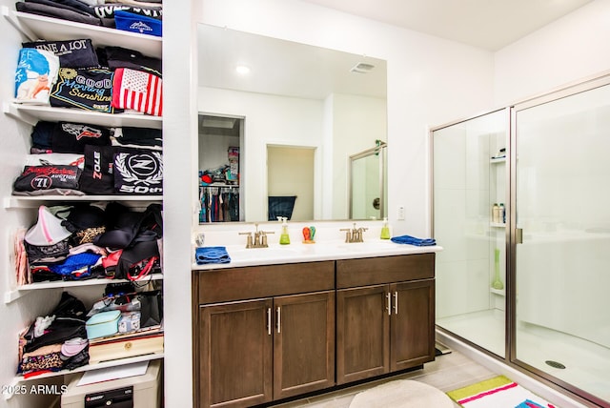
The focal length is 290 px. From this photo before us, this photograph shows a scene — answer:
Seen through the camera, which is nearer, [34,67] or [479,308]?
[34,67]

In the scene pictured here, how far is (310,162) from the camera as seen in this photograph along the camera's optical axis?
233 cm

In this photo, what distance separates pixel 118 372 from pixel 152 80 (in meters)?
1.53

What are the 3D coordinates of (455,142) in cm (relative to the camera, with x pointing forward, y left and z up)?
(269, -138, 57)

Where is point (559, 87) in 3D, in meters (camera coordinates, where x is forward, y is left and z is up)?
(1.79, -1.56, 0.72)

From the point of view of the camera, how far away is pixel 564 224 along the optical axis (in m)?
2.08

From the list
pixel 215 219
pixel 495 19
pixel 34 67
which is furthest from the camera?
pixel 495 19

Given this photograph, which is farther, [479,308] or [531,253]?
[479,308]

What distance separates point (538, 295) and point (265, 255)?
2103 millimetres

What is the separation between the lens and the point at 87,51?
149 centimetres

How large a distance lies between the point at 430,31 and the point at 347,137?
1336 mm

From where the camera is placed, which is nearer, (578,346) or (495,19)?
(578,346)

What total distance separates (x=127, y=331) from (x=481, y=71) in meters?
3.71

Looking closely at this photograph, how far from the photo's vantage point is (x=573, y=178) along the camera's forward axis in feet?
6.68

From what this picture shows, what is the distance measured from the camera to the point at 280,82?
2275mm

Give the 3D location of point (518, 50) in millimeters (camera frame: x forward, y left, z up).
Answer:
(2824, -2063, 1491)

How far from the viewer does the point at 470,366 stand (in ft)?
7.19

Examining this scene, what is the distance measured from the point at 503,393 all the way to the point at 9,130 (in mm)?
3096

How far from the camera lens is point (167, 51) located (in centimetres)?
150

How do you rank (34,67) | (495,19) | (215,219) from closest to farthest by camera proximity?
1. (34,67)
2. (215,219)
3. (495,19)

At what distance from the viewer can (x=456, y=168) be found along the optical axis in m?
2.72

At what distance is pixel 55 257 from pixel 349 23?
258cm

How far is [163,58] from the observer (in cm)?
150
